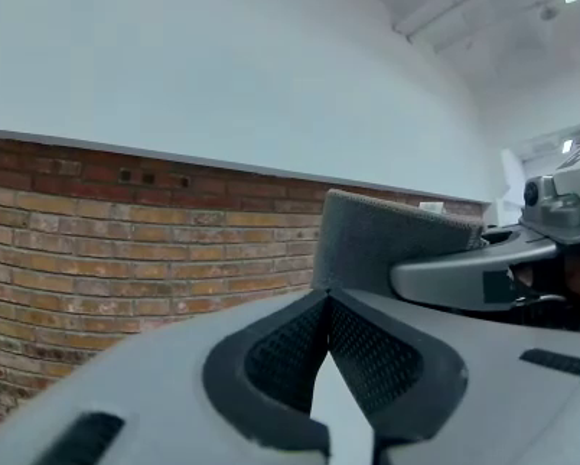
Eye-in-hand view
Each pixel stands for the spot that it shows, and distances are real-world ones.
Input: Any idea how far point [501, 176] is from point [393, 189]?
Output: about 2200 mm
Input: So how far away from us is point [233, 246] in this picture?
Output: about 796 mm
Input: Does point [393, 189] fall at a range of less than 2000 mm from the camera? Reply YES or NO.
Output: YES
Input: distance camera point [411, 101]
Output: about 1147 mm
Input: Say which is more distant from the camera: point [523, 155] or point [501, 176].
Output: point [523, 155]
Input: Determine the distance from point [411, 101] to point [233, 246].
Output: about 1417 mm
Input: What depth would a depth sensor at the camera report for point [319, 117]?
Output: about 796 mm
